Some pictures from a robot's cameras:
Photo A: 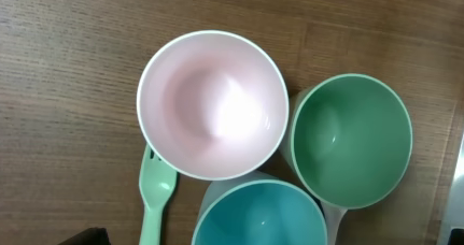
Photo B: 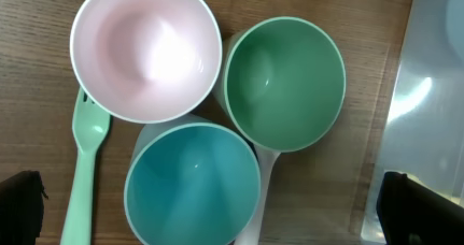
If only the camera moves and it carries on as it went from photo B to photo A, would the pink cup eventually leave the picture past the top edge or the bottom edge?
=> The bottom edge
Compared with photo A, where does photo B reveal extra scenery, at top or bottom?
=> Bottom
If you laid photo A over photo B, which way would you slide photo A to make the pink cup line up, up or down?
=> Up
